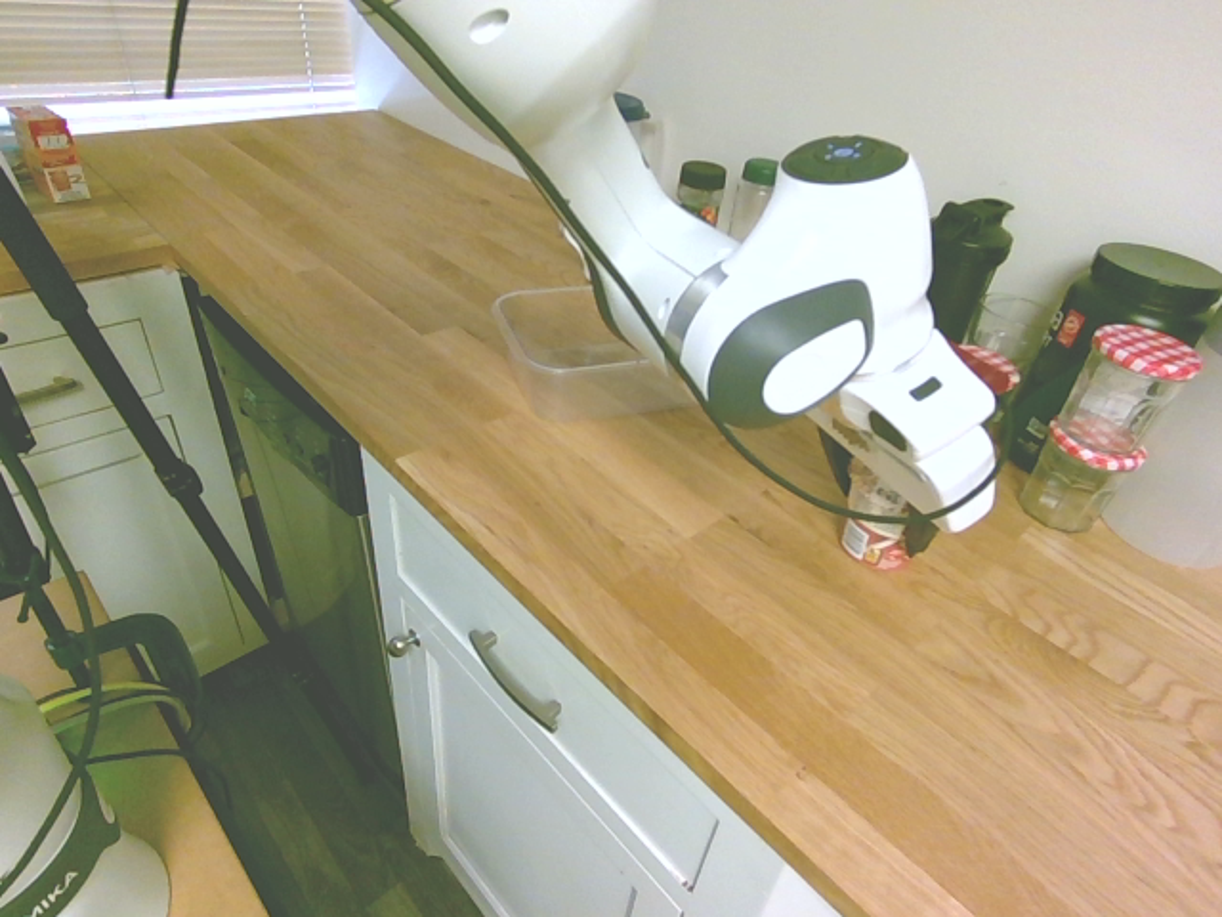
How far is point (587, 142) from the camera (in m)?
0.405
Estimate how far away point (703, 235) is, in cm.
46.2
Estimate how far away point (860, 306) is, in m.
0.408
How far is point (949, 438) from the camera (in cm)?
46.0
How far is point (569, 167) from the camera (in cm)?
41.0
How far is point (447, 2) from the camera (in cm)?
24.7
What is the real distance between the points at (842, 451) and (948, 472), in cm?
16.4
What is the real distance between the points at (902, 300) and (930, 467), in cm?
11.0
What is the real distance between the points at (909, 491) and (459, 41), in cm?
41.5
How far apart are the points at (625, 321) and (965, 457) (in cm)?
23.3
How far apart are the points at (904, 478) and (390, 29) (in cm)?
42.1
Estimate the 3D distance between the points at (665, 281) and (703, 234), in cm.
4.6
